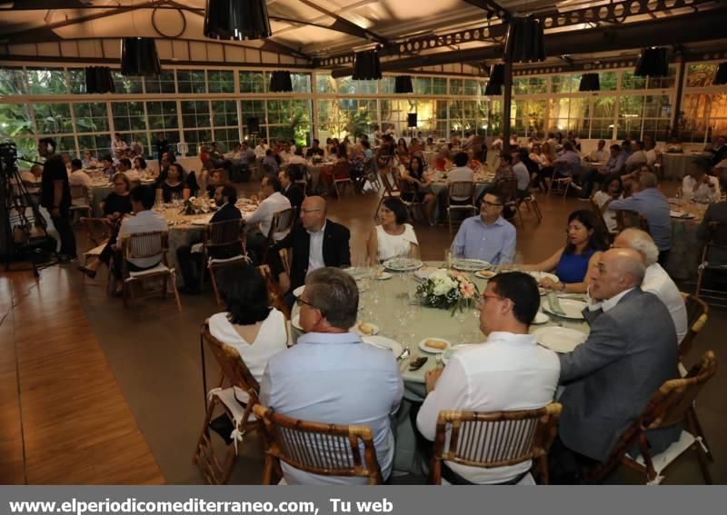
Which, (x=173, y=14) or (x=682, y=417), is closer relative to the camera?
(x=682, y=417)

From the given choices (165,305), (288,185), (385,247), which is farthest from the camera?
(288,185)

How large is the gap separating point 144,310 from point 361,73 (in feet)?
17.8

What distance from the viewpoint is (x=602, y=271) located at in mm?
2490

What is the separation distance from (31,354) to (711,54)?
18.7 meters

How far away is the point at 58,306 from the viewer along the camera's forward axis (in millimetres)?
5598

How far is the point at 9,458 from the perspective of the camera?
312 centimetres

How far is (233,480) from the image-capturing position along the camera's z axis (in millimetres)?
2896

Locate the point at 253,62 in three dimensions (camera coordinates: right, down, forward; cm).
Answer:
(-357, -632, 1753)

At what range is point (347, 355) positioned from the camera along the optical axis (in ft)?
6.34

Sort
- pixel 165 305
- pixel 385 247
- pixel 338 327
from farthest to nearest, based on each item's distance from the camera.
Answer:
1. pixel 165 305
2. pixel 385 247
3. pixel 338 327

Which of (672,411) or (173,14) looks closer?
(672,411)

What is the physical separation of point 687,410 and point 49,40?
16.0m

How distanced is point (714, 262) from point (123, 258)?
5.76 meters

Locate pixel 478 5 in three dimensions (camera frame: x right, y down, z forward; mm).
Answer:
(2257, -4943, 10641)

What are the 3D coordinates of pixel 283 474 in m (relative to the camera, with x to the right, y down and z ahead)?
(-0.32, 0.87, 2.16)

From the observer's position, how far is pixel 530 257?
7113 mm

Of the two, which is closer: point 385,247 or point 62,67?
point 385,247

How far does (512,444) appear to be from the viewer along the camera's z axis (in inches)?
77.4

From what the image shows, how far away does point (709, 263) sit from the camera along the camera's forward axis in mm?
5266

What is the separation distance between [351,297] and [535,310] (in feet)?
2.26

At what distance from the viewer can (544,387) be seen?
6.38 ft

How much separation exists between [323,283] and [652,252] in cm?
197
